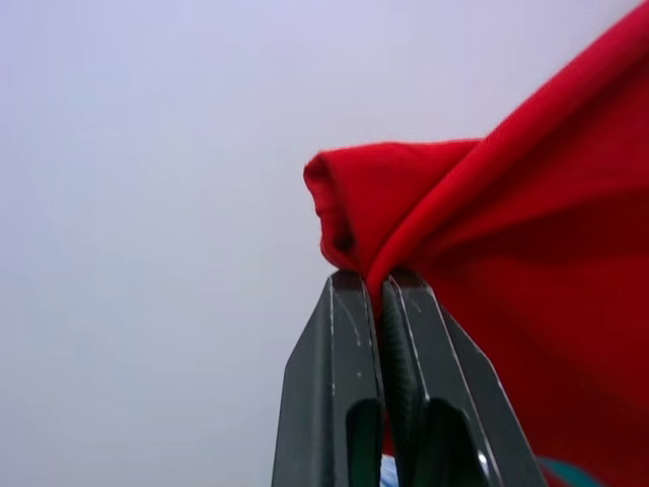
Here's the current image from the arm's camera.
The photo places the spot at x=573, y=202 at a depth of 93 mm.
Of the two, the spot at x=335, y=249 and the spot at x=299, y=387, the one nearest the camera is the spot at x=299, y=387.
In the real scene, the spot at x=573, y=202 and the spot at x=487, y=179 are separated by 25 mm, point to point.
The spot at x=551, y=88 sits 79 mm from the camera.
The distance from the camera to the spot at x=487, y=179 comes out to 85 mm.
Seen from the camera, the spot at x=291, y=432 lies at a depth of 60 mm.
From the lens, the spot at x=403, y=308 is about 76 mm away.
